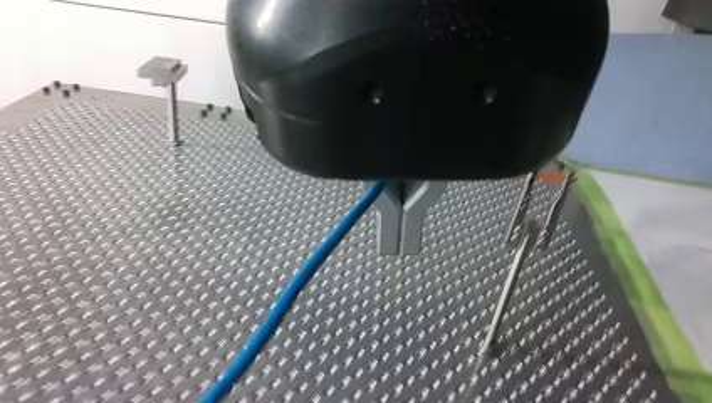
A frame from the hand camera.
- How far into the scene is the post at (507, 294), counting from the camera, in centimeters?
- 40.4 cm.
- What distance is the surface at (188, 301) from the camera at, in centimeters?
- 43.5 cm.
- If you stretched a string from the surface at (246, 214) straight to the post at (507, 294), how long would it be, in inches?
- 11.7 in.
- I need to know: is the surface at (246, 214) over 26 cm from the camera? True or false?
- True.
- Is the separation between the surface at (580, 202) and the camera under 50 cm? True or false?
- False.
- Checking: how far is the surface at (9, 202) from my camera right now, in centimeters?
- 52.0 cm.
